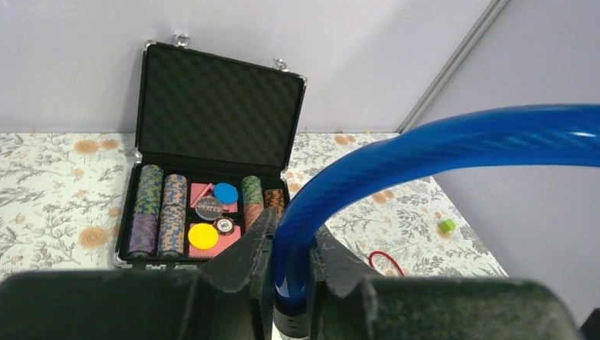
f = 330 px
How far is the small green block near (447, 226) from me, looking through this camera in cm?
82.9
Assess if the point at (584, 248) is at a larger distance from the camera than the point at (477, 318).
Yep.
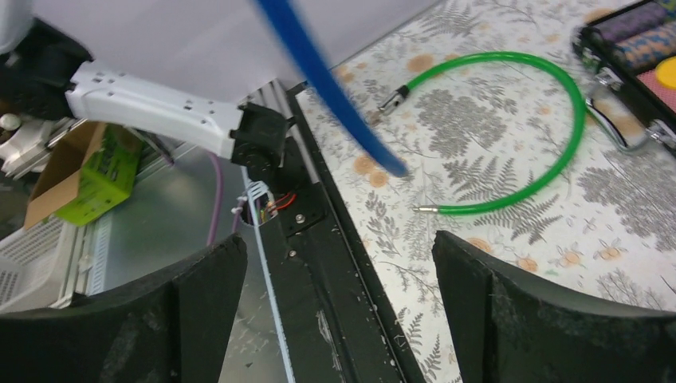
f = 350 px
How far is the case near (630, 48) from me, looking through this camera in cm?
40.4
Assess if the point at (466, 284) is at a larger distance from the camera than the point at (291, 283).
Nope.
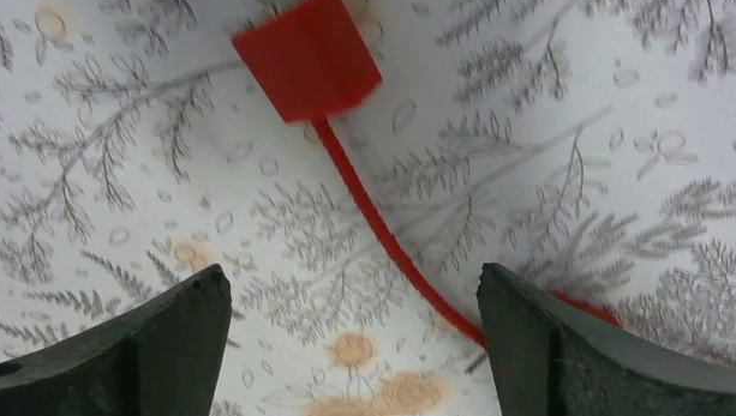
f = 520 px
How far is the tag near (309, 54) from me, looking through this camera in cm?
13.9
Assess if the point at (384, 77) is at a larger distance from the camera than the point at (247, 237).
Nope.
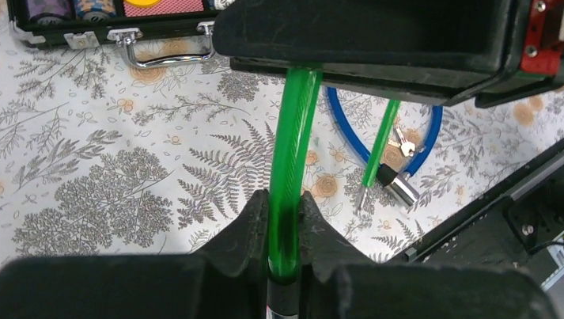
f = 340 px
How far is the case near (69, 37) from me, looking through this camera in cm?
35.0
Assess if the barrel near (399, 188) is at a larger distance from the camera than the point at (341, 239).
Yep.
